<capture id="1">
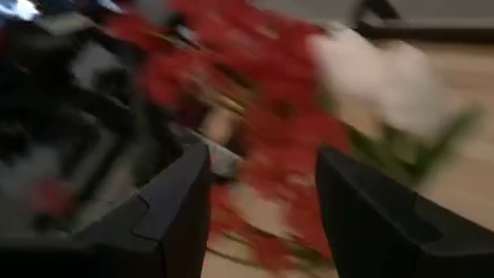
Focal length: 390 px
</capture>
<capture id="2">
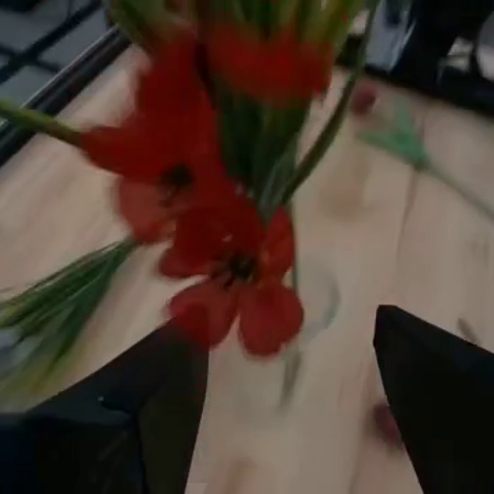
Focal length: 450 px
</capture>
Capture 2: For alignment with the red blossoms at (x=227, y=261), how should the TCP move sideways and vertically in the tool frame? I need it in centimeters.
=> left 1.8 centimeters and up 1.3 centimeters
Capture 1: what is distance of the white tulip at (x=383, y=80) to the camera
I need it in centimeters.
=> roughly 18.6 centimeters
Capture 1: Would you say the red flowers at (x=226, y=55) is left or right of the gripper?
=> left
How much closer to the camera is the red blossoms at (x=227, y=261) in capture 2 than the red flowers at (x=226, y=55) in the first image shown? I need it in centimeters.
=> 10.6 centimeters
